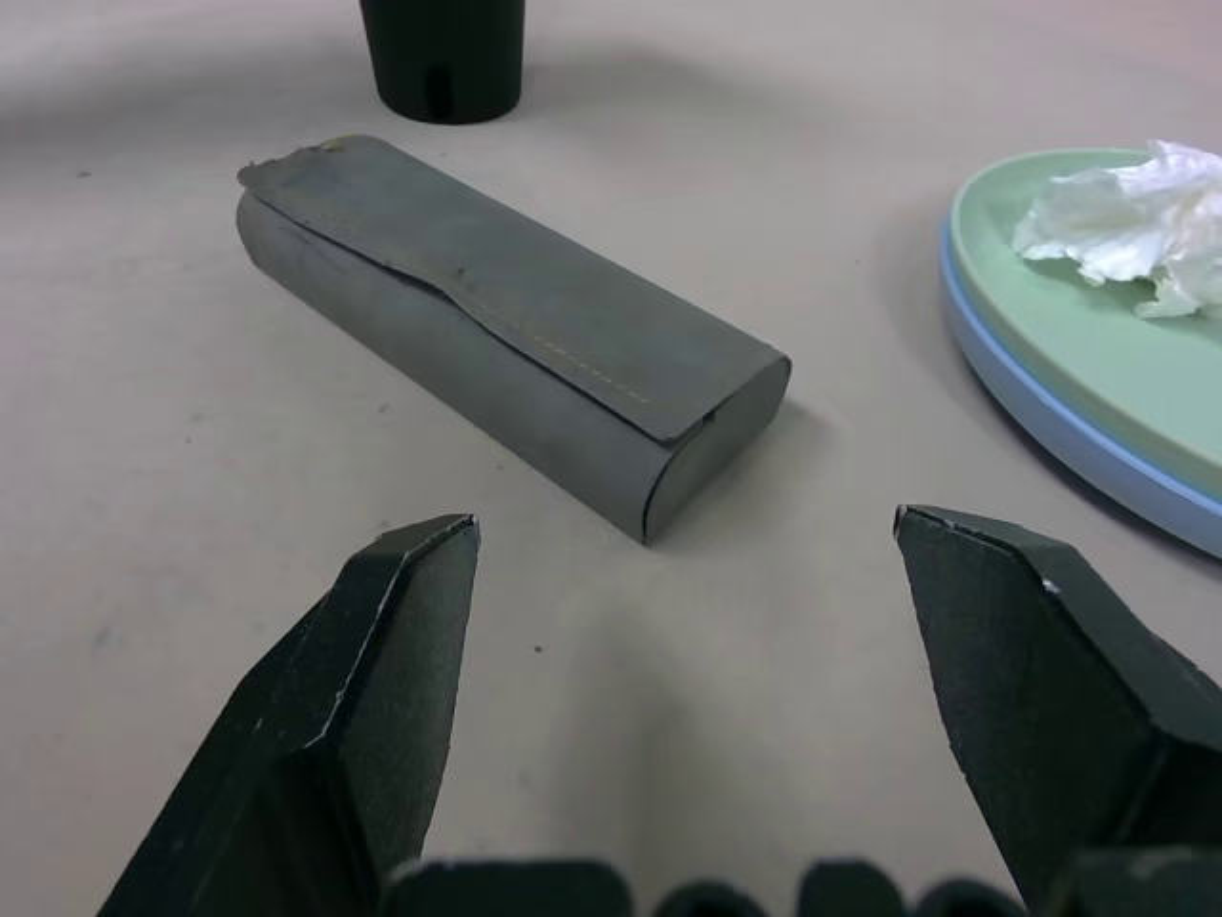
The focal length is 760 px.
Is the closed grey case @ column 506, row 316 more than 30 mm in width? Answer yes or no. Yes.
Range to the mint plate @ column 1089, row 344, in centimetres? 22.1 cm.
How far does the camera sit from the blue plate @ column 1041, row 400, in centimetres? 17.3 cm.
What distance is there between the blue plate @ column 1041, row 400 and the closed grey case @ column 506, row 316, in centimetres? 12.4 cm.
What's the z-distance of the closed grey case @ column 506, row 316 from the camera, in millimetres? 171 mm.
